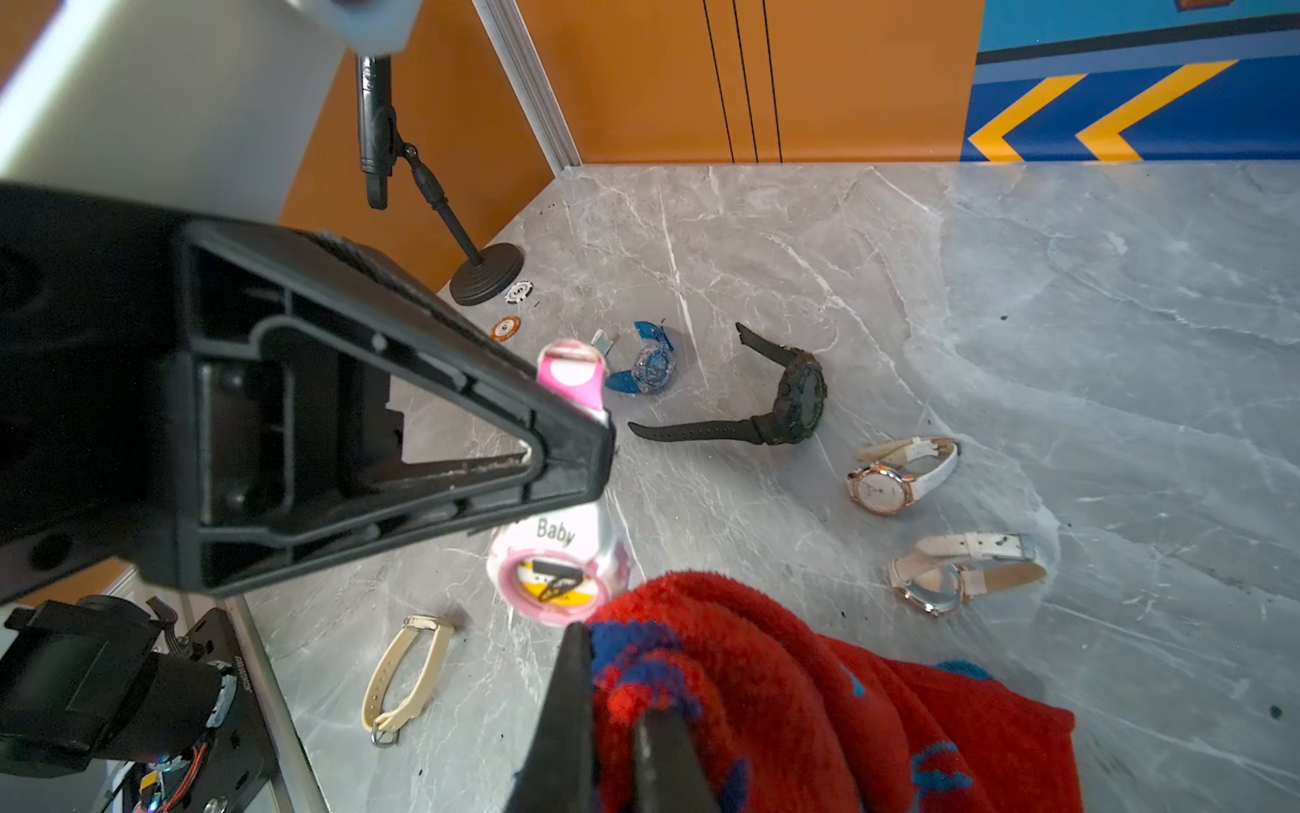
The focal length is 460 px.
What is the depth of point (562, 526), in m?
0.099
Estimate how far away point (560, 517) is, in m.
0.099
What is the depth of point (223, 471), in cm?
8.2
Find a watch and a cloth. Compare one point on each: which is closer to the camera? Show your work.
Watch: at (887, 489), depth ≈ 27.6 cm
Cloth: at (728, 648), depth ≈ 8.6 cm
Comparison: 8.6 < 27.6
Answer: cloth
